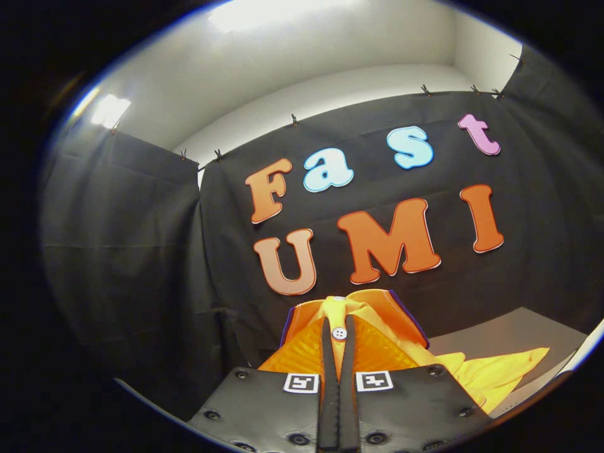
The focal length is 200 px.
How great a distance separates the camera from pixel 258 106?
1754 mm

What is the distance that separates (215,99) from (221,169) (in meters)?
1.38

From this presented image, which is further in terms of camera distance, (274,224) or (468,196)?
(274,224)

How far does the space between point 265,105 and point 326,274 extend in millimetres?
1927

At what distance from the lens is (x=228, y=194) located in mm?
1293

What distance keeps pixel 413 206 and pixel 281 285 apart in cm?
79.0

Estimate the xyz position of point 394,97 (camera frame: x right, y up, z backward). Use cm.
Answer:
(53.1, 94.9, -92.5)

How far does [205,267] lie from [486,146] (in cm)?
184.9

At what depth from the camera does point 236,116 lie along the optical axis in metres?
1.87

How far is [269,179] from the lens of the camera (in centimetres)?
115.8

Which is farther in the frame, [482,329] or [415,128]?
[415,128]

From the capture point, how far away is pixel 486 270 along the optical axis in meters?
0.62

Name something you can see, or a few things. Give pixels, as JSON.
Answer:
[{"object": "orange garment", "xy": [370, 353]}, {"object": "black cloth wall", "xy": [137, 251]}, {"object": "small white button", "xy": [339, 333]}]

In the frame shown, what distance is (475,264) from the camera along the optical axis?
0.65 metres

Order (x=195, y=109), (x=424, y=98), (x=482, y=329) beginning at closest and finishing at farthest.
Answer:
1. (x=482, y=329)
2. (x=424, y=98)
3. (x=195, y=109)

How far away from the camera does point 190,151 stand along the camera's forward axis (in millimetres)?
2121

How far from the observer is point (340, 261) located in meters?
0.91

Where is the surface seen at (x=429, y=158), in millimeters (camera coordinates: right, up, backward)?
(611, 395, -804)
